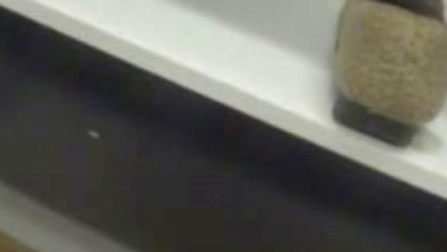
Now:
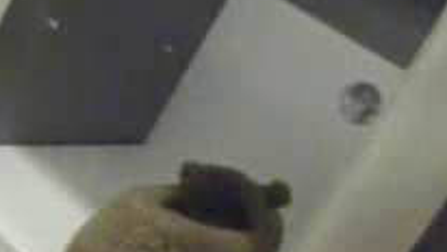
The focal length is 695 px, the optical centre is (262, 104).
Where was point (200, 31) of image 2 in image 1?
out of view
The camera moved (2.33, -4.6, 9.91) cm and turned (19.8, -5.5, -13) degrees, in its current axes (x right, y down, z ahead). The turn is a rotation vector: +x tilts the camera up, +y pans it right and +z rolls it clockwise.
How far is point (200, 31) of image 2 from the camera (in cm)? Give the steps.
Match in image 1: out of view, so can't triangulate
Estimated depth ≈ 63.5 cm
